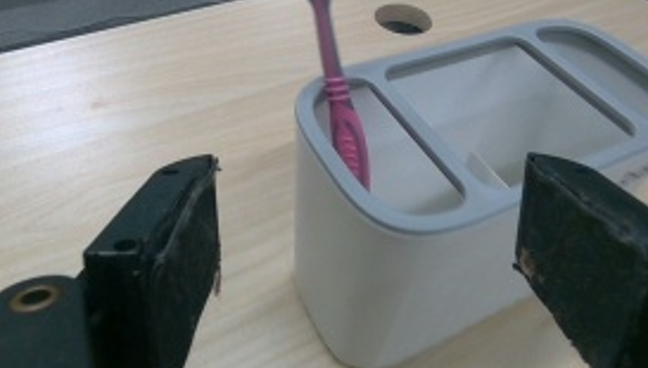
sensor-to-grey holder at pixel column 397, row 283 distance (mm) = 170
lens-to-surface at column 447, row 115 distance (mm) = 230
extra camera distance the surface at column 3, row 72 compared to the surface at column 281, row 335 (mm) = 108
